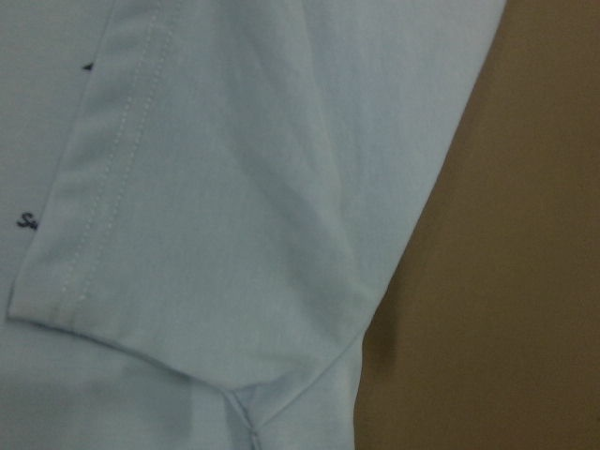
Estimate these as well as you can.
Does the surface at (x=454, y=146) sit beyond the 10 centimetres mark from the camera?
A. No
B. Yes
B. Yes
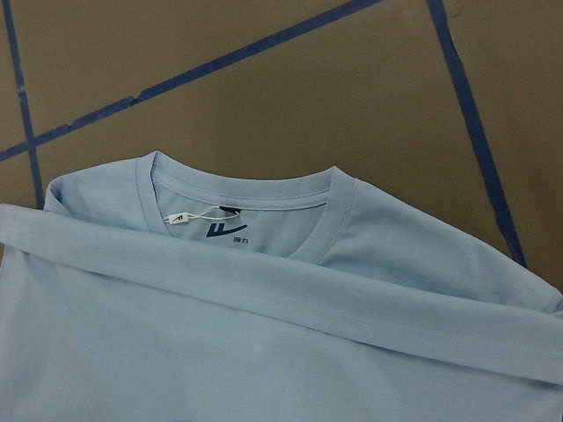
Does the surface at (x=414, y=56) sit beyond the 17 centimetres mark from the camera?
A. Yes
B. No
A. Yes
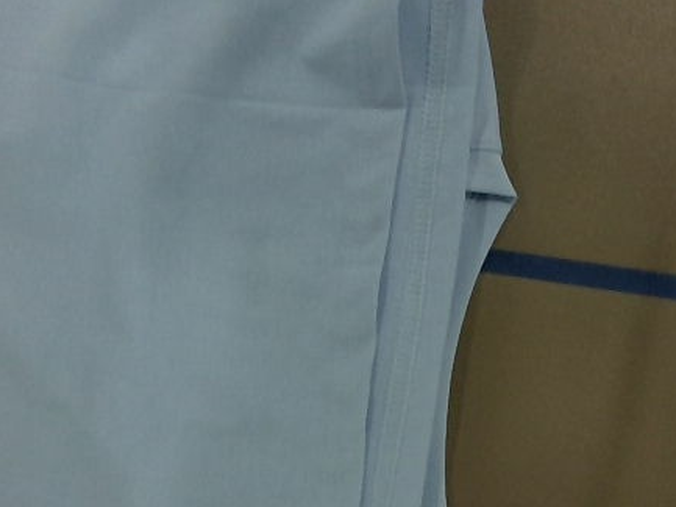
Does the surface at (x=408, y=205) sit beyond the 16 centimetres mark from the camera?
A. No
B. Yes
B. Yes
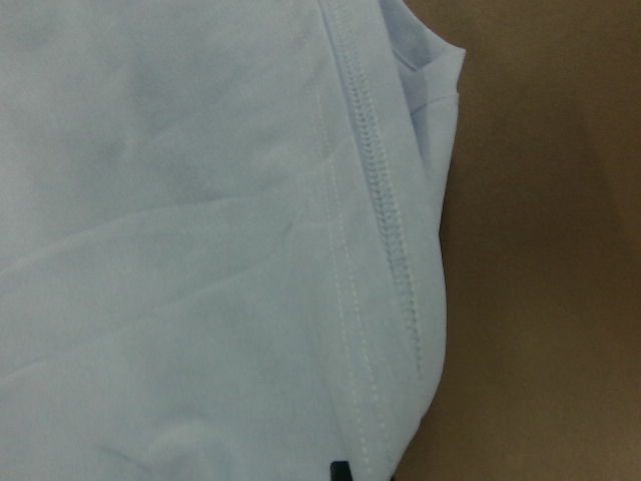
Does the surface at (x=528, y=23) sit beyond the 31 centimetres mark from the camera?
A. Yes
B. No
B. No
